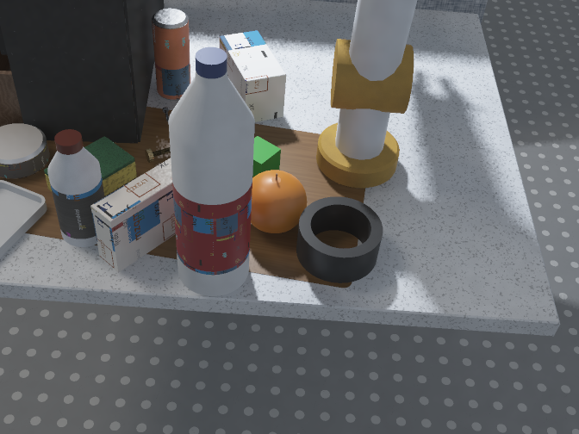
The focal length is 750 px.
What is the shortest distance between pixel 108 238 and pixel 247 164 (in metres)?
0.212

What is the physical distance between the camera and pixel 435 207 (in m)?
1.035

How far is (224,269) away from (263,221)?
0.319 ft

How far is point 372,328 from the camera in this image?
1.760 meters

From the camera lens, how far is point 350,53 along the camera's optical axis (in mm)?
937

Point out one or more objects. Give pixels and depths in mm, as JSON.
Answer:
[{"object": "box", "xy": [255, 74], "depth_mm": 1090}, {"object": "can", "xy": [15, 151], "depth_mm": 1006}]

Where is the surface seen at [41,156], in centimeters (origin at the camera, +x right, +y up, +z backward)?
(-33.8, 8.3, -101.9)

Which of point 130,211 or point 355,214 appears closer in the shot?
point 130,211

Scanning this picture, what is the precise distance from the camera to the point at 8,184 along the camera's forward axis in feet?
3.244

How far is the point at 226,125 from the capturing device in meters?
0.731

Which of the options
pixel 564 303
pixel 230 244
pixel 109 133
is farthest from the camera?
pixel 564 303

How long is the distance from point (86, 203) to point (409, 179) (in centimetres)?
45.4

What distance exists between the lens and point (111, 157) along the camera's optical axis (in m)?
1.009

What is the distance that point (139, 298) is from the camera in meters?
0.904

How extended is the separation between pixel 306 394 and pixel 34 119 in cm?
87.2

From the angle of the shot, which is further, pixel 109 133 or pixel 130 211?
pixel 109 133

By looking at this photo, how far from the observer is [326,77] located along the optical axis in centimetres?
123.4

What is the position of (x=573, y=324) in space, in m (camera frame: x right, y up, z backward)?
(0.690, -0.261, -1.808)
